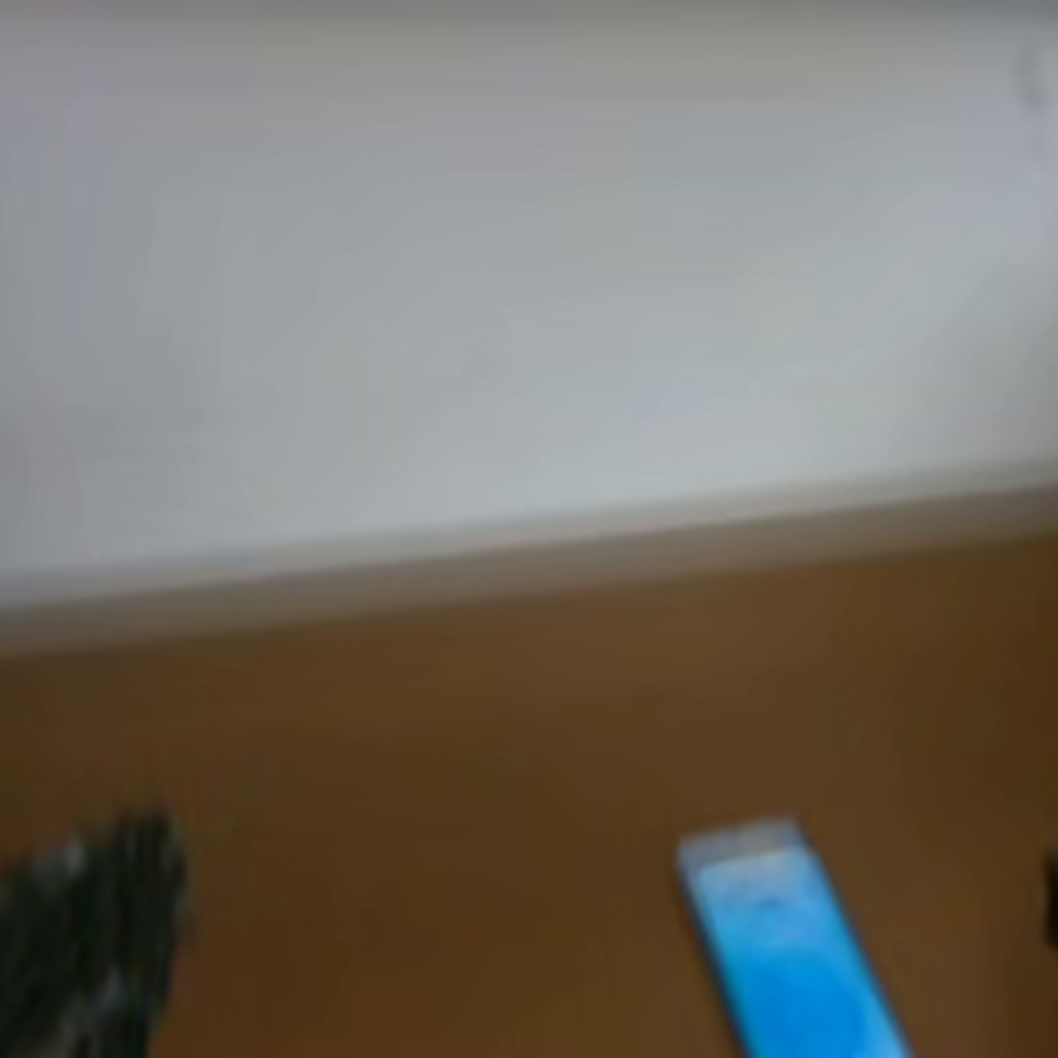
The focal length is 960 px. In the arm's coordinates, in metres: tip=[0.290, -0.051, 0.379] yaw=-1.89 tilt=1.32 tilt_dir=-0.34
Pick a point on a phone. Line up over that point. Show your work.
Phone: at (803, 997)
Where the gripper would land: below the picture
Gap right in the picture ≈ 0.125 m
Gap up in the picture ≈ 0.161 m
Picture right, in the arm's axes = (cos(yaw), sin(yaw)) = (cos(-1.89), sin(-1.89)) = (-0.314, -0.949)
Picture up, in the arm's axes = (-sin(yaw), cos(yaw)) = (0.949, -0.314)
Move = gap right × picture right + gap up × picture up = 0.125 × (-0.314, -0.949) + 0.161 × (0.949, -0.314) = (0.114, -0.169) m
Goal = tip + move = (0.290, -0.051) + (0.114, -0.169) = (0.404, -0.220) m
Length of the move = √(0.114² + (-0.169)²) = 0.204 m
Lined up before moving (within 0.02 m)? 0.204 ≥ 0.02, so no
